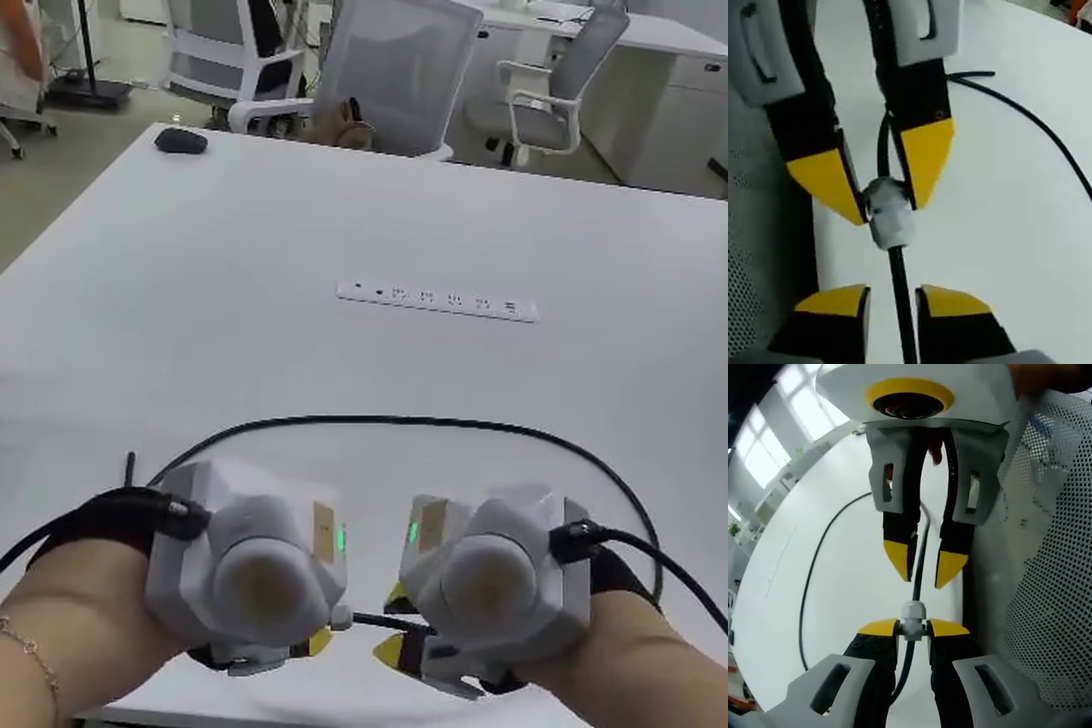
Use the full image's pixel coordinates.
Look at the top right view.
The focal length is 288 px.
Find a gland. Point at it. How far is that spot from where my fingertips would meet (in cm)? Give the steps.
Where the fingertips would meet: at (907, 293), depth ≈ 12.5 cm
Gland: at (887, 211), depth ≈ 12.4 cm
Ahead = object depth - fingertip depth = 12.4 - 12.5 = -0.1 cm
Right of the fingertips ≈ -0.9 cm
Down from the fingertips ≈ -4.1 cm
Distance = √(ahead² + right² + down²) = √((-0.1)² + (-0.9)² + (-4.1)²) = 4.2 cm
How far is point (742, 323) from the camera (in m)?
0.152
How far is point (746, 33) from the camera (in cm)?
7.3
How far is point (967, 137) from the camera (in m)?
0.286
